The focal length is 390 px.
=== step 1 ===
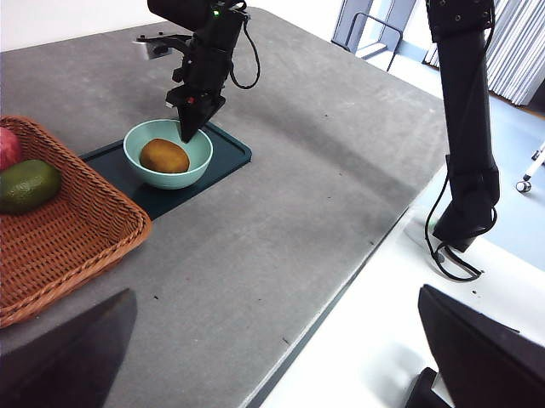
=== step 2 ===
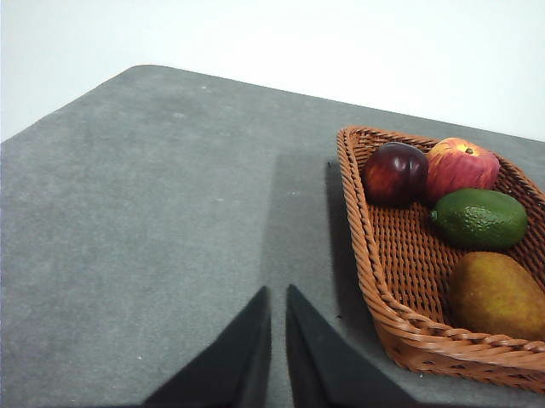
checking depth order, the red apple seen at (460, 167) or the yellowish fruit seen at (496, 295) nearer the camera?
the yellowish fruit
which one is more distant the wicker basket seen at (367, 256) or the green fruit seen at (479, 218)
the green fruit
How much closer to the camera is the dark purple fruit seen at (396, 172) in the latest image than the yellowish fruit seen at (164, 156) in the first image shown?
0.191 m
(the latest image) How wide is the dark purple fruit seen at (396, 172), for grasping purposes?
0.060 m
